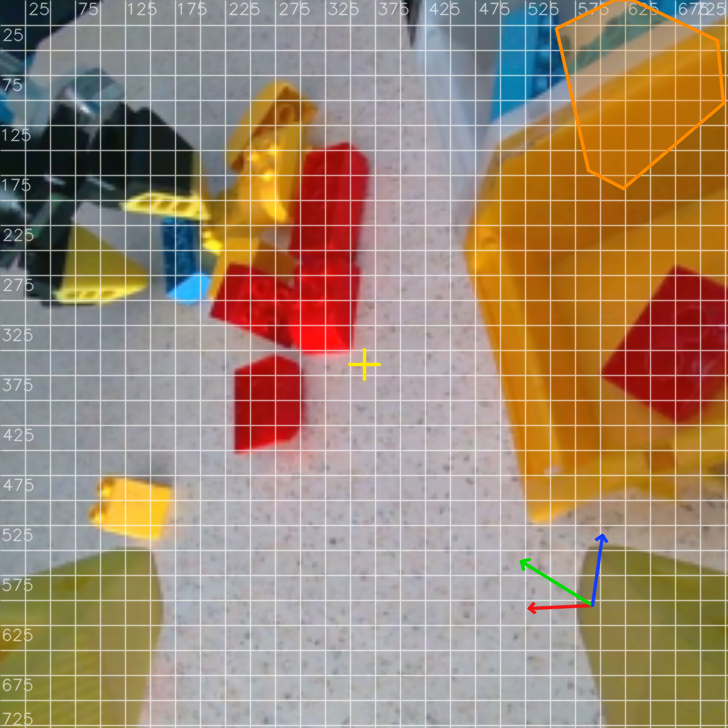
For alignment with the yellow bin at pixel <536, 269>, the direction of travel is right.
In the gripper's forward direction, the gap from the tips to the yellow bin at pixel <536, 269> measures 0.187 m.
